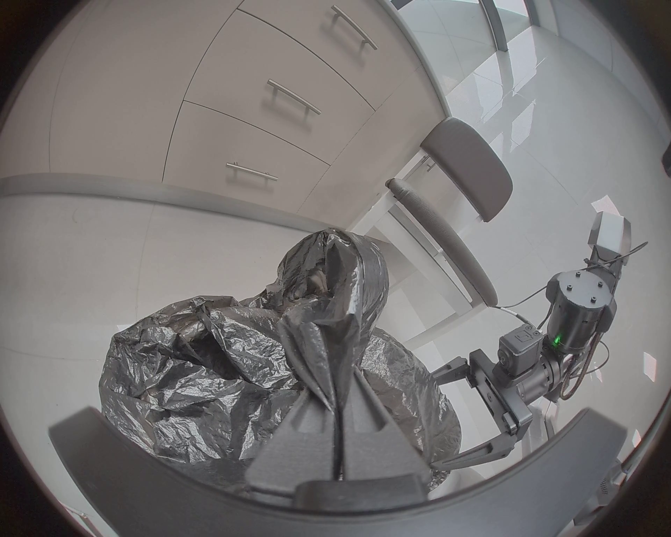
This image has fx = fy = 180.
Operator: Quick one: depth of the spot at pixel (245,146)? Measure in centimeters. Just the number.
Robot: 38.0
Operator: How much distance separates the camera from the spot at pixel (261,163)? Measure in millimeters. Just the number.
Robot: 443
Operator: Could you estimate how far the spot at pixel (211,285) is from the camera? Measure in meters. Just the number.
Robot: 0.405
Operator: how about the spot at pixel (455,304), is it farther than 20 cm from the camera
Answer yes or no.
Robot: Yes
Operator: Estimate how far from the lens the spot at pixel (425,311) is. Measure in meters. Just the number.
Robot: 1.063
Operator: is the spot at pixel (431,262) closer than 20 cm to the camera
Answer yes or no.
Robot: No
